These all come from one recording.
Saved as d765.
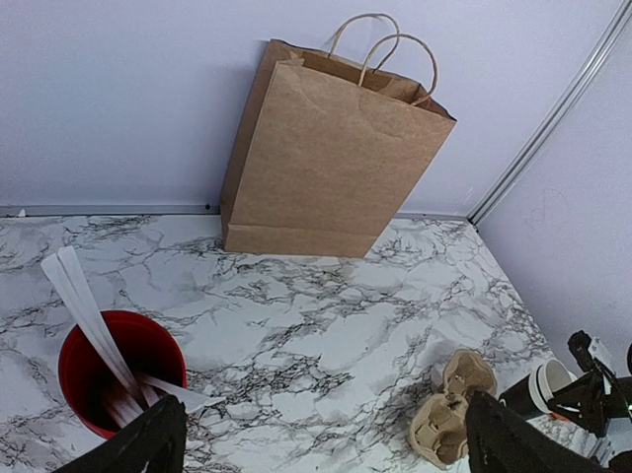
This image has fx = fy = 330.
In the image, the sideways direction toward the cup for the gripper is left.
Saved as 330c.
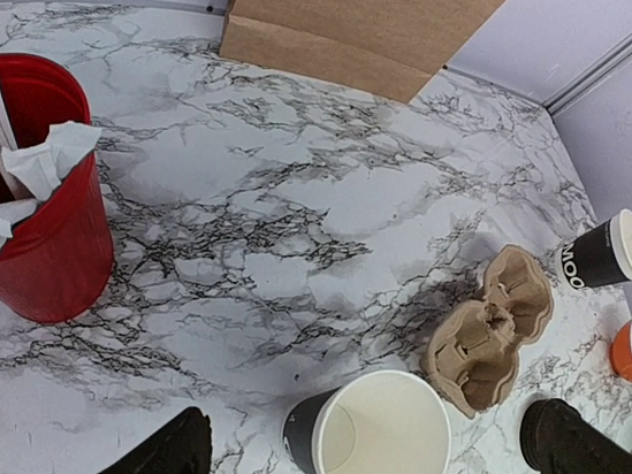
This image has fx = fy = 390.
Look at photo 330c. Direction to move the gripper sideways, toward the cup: right.
